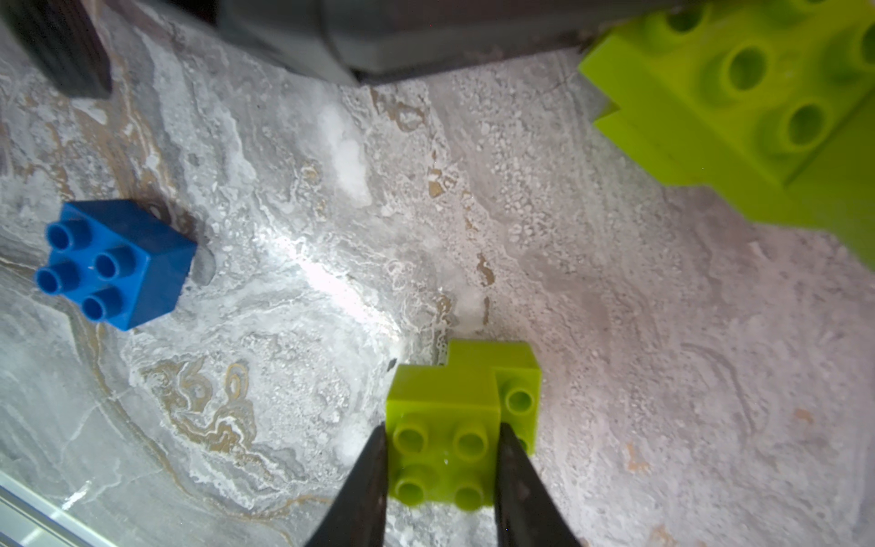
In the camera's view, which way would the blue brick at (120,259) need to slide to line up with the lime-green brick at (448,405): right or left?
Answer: right
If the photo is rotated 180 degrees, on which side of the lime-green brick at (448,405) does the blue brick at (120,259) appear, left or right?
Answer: right
